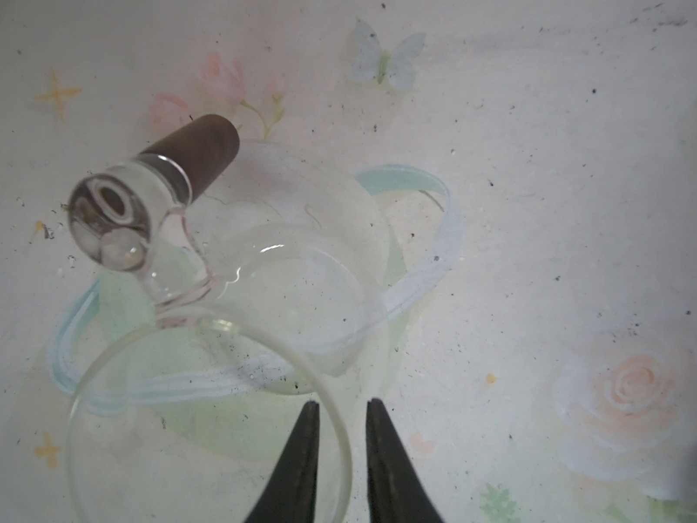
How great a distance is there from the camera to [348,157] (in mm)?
172

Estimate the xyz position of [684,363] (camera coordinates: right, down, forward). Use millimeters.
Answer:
(203, 57, 183)

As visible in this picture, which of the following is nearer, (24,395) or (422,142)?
(422,142)

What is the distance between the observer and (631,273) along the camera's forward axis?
176 millimetres

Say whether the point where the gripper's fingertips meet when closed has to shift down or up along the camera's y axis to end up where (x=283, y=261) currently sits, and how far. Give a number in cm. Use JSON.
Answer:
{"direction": "up", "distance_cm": 4.8}

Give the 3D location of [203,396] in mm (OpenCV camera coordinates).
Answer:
(-94, 82, 193)

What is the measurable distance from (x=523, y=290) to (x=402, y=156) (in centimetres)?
10.5

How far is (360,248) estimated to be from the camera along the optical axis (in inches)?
7.02

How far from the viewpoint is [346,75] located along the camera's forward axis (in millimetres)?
166

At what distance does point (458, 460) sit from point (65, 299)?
0.27 meters

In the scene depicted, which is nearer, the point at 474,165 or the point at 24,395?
the point at 474,165

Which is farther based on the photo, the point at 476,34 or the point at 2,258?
the point at 2,258

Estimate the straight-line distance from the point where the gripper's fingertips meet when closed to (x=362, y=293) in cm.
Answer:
9.1

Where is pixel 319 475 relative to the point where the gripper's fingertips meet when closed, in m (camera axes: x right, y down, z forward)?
(-0.017, 0.083, 0.102)

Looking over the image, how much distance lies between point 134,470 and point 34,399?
80 millimetres

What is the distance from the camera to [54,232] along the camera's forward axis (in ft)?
0.60

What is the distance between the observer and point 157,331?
0.19m

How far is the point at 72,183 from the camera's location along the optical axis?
0.18 metres

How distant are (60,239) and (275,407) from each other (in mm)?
168

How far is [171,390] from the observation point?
0.632ft

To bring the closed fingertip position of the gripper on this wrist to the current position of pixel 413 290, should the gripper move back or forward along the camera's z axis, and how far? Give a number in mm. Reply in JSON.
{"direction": "forward", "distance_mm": 85}

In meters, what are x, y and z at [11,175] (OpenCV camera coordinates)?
(-0.210, -0.050, 0.178)

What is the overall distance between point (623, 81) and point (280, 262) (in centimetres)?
21.7

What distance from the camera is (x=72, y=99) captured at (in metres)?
0.17

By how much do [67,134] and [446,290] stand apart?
247mm
